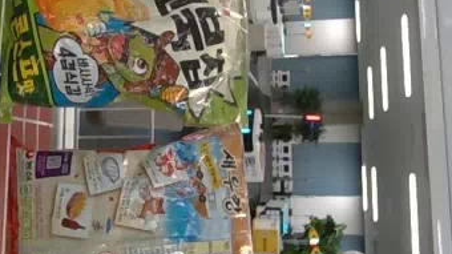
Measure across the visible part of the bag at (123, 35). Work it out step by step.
Real size ~ 21.0 cm
Endpoints: (6, 27), (245, 45)
Apparent size = sqrt((245 - 6)**2 + (45 - 27)**2) = 240 px
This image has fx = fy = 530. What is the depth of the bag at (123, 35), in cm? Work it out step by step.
Depth = focal length * real size / apparent size = 530 * 21.0 / 240 = 46.4 cm
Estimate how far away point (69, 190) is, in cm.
40.9
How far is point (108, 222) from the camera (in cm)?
40.3
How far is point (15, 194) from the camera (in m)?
0.426
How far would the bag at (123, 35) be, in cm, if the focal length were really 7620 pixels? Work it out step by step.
Depth = focal length * real size / apparent size = 7620 * 21.0 / 240 = 666.8 cm
